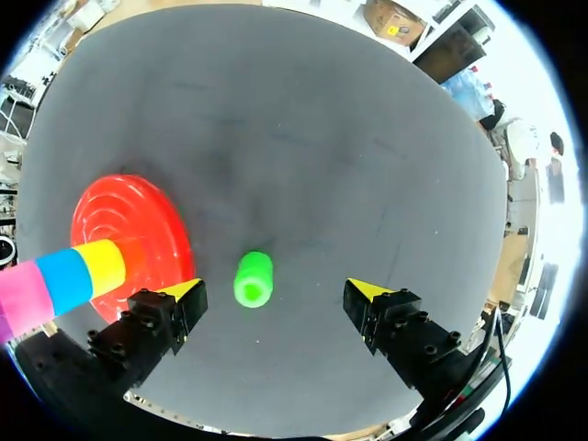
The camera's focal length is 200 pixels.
The distance from point (308, 342) to the green cylinder at (253, 278) is 12.2 cm.
Point (307, 150) appears at a camera distance of 16.7 cm.
Seen from the camera, the green cylinder at (253, 278) lies at a depth of 11.2 cm.
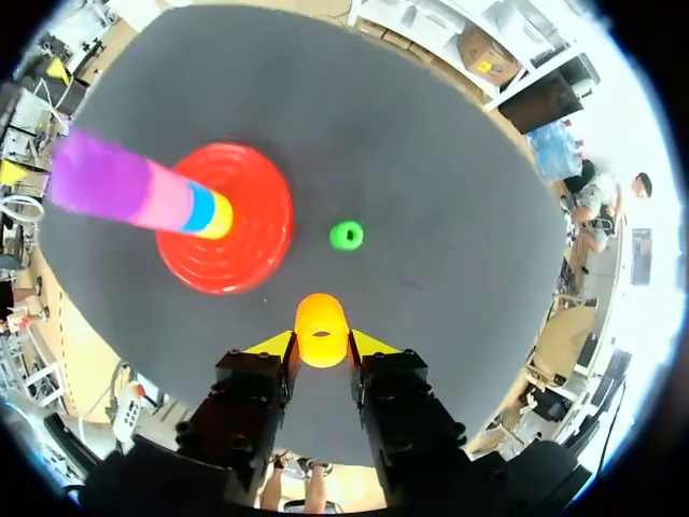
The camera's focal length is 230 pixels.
The distance from point (322, 175) to the green cylinder at (346, 234) is 9.0 cm.
The green cylinder at (346, 234) appears at a camera distance of 20.8 cm.
Seen from the camera, point (269, 335) lies at a depth of 25.7 cm.
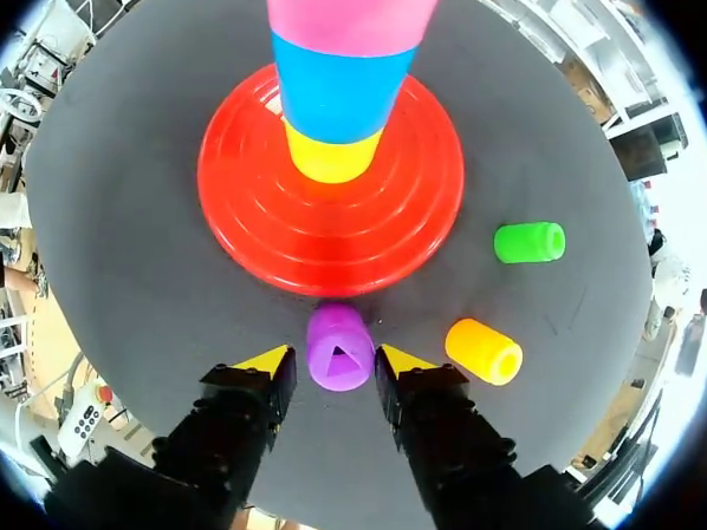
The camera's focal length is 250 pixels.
The distance from the blue cylinder at (335, 90) to point (304, 182) is 7.7 cm.
Point (527, 235) appears at a camera distance of 13.2 cm.
Seen from the camera, the green cylinder at (530, 241) lies at a depth of 13.0 cm.
